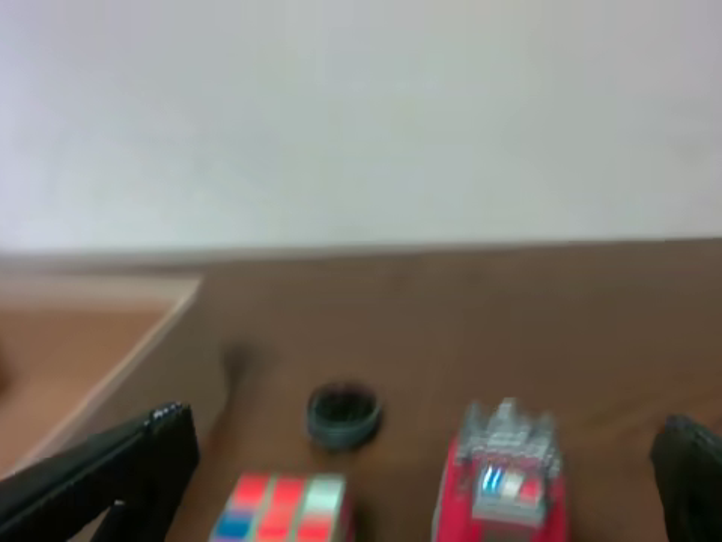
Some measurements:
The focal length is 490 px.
Counting only the direction the gripper points, the cube is ahead of the jaw tips by 8.9 centimetres.
Along the tool axis, the car sits beyond the tool tip by 8.8 centimetres.
Aiming the tool tip at the cube without moving forward requires 6.6 centimetres left and 12.8 centimetres down.
Horizontally, the car is offset from the gripper to the right.
